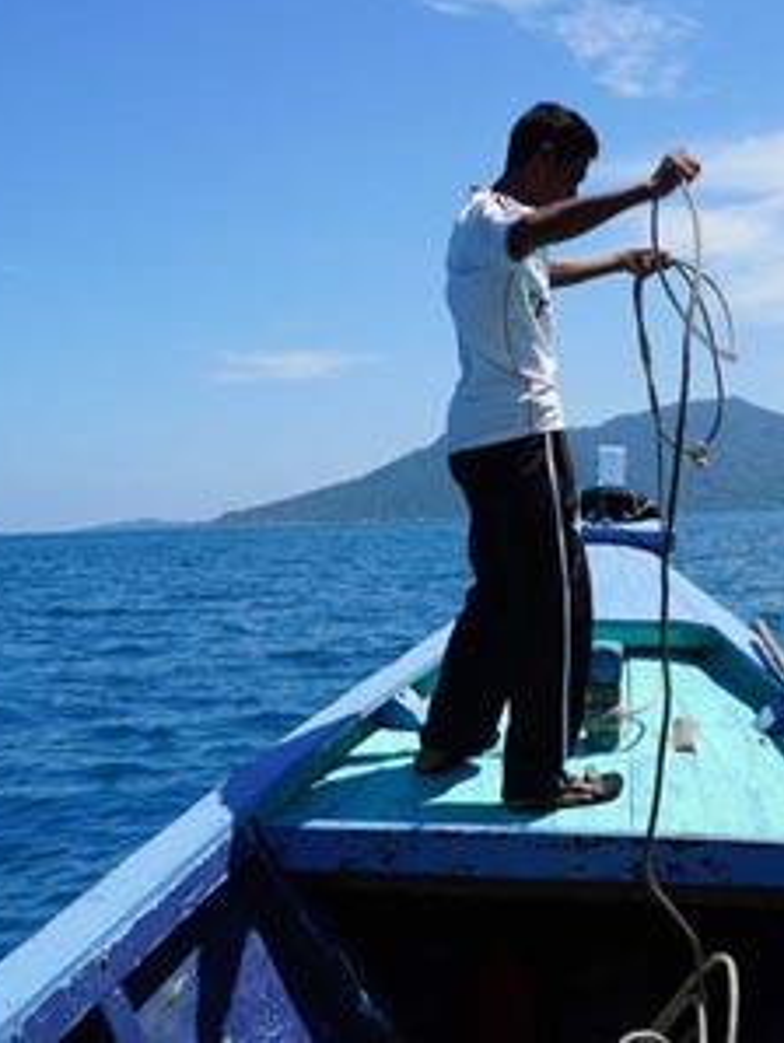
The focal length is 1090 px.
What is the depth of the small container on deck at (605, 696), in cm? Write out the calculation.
Edges: (611, 641), (599, 751)
Real size ≈ 37.4 cm
Apparent size = √((611 - 599)² + (751 - 641)²) = 111 px
Distance = focal length · real size / apparent size = 1090 · 37.4 / 111 = 367.3 cm
